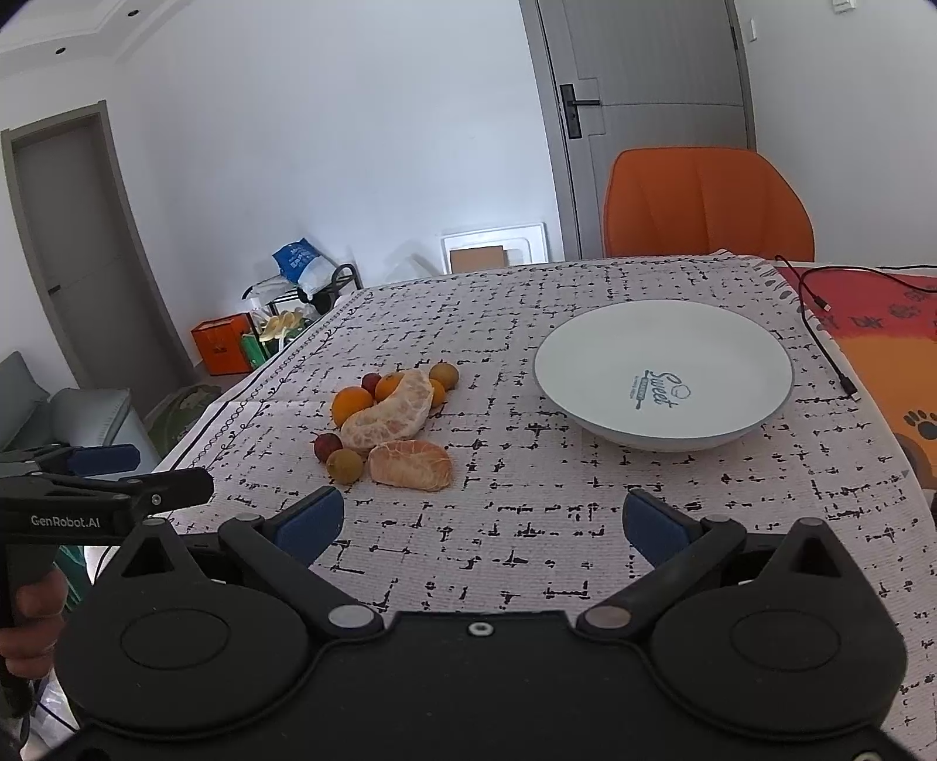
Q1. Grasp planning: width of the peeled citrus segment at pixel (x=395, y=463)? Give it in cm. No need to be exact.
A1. 3cm

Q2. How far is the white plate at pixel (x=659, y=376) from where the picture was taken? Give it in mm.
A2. 345mm

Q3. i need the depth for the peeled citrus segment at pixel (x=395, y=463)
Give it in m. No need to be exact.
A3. 0.30m

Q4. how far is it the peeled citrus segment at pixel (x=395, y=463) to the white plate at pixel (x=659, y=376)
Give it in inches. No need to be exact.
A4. 9in

